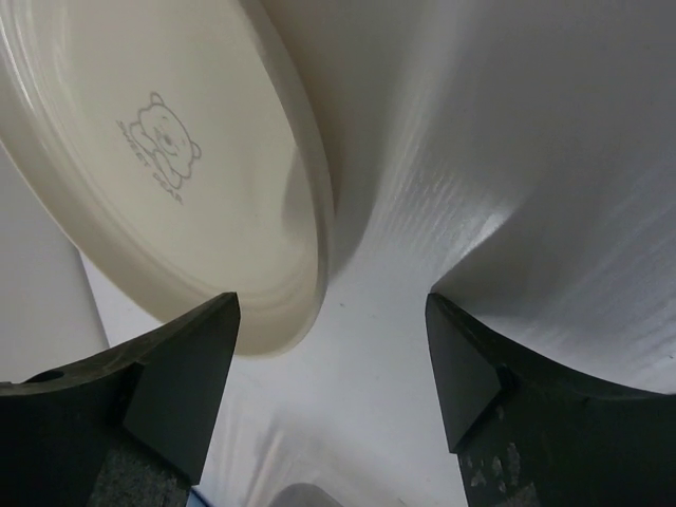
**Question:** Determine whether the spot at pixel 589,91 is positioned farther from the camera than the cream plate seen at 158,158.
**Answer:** Nope.

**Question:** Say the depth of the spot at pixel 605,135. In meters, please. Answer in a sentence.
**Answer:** Looking through the camera, the spot at pixel 605,135 is about 0.090m away.

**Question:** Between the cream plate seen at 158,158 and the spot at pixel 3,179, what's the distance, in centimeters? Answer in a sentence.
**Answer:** The distance of the cream plate seen at 158,158 from the spot at pixel 3,179 is about 13.4cm.

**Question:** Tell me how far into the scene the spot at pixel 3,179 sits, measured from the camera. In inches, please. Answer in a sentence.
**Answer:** The camera is separated from the spot at pixel 3,179 by 9.6in.

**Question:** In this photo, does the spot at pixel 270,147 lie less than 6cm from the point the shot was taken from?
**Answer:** Nope.

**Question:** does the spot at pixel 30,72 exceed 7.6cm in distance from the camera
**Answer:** Yep.

